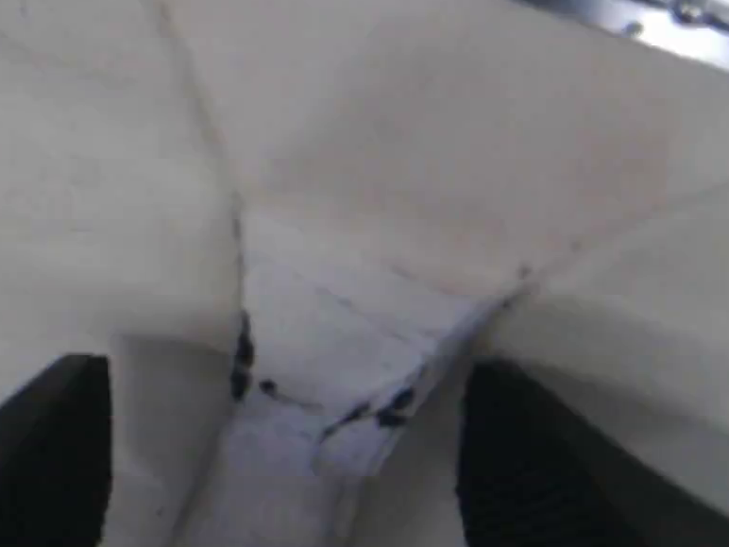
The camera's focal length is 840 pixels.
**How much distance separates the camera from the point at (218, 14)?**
0.11 metres

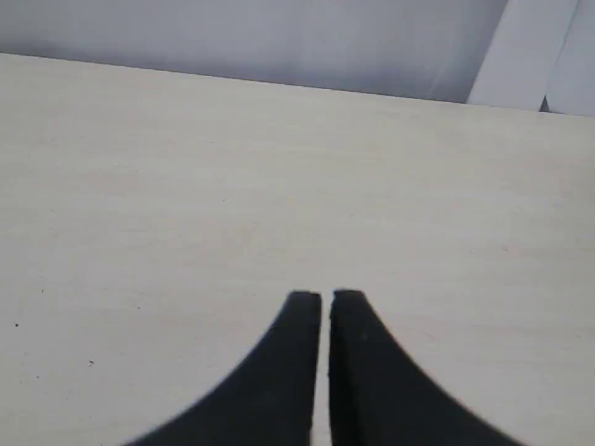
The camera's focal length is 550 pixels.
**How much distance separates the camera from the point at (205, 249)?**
0.41 metres

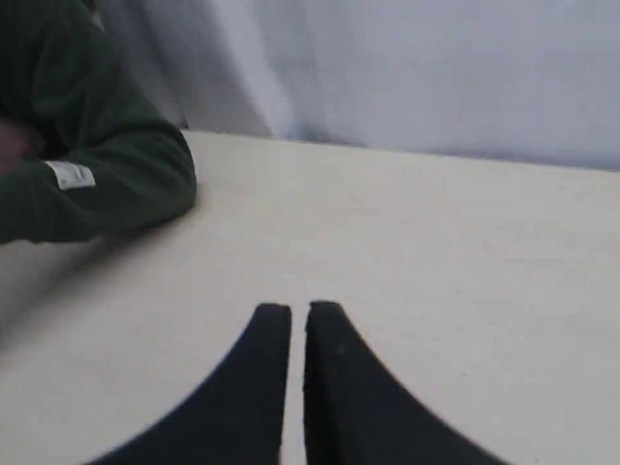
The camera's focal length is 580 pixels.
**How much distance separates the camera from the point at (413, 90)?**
0.73 metres

